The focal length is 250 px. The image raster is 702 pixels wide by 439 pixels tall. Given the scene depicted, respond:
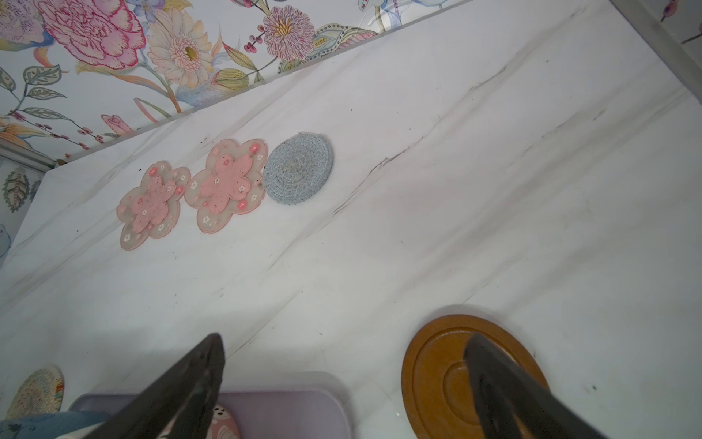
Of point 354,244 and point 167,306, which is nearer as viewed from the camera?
point 354,244

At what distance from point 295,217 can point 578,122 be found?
0.326m

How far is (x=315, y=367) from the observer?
0.249m

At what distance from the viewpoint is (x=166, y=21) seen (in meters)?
0.399

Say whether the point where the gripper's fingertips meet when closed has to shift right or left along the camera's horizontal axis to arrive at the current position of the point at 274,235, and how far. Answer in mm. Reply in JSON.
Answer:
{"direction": "left", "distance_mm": 87}

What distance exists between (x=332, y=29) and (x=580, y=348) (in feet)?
1.642

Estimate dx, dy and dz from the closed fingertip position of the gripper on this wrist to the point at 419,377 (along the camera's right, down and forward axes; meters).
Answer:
(0.068, 0.086, 0.116)

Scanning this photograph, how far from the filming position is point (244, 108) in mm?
441

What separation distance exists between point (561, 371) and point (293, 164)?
1.103ft

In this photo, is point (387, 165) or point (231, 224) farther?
point (231, 224)

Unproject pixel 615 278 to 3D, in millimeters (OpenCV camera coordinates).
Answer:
(224, 54, 200)

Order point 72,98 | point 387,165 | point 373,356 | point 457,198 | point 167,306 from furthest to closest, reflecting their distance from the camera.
1. point 72,98
2. point 167,306
3. point 387,165
4. point 457,198
5. point 373,356

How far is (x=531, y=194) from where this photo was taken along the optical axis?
0.242 metres

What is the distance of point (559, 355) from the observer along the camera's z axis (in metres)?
0.195

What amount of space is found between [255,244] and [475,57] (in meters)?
0.369

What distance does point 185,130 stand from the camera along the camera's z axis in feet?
1.557

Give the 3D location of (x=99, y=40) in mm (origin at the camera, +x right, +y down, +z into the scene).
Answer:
(-410, -265, 415)

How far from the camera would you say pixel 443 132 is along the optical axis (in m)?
0.297

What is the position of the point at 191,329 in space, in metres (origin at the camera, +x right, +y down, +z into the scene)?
(-0.190, 0.144, 0.311)

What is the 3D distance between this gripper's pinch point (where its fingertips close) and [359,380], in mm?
174

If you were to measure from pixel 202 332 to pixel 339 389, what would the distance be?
0.608 ft

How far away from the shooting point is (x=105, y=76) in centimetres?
46.6

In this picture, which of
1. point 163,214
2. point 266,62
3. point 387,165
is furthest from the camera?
point 266,62

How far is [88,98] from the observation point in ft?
1.648

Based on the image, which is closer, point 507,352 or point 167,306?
point 507,352

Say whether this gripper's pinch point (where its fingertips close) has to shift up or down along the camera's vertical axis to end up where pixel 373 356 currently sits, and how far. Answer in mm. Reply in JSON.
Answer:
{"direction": "down", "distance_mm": 84}

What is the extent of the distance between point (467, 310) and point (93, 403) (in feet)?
1.505
